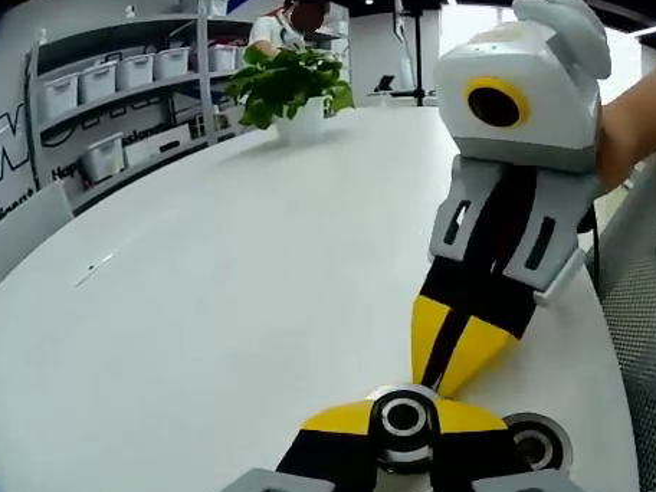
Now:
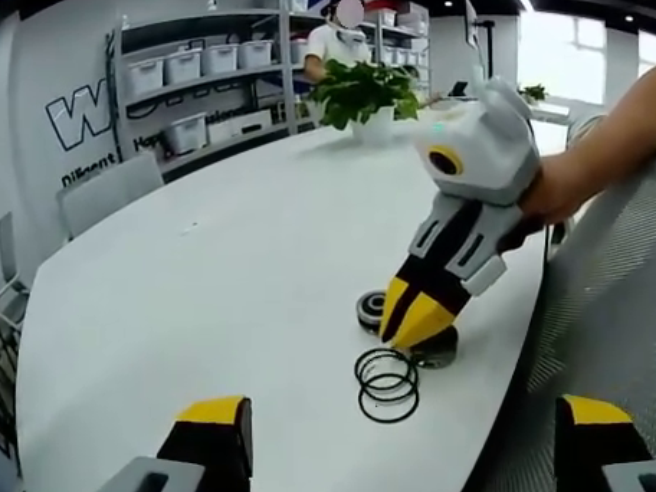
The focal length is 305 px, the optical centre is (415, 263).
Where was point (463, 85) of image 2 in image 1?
[390, 79]
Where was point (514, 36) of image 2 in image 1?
[435, 30]
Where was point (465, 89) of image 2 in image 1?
[392, 83]
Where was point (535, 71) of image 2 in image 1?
hidden
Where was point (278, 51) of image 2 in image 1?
[195, 59]
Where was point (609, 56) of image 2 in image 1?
hidden
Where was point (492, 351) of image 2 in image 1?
[599, 426]
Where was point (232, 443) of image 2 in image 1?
on the gripper
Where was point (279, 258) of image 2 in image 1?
[196, 312]
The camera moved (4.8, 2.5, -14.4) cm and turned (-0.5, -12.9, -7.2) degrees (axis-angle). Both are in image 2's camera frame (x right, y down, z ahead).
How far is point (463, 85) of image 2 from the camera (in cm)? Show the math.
Match in image 1: (390, 79)
Lens distortion: too large to triangulate
Estimated depth ≈ 199.9 cm
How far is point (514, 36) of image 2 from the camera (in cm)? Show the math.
Match in image 1: (435, 30)
Lens distortion: too large to triangulate
Estimated depth ≈ 398.9 cm
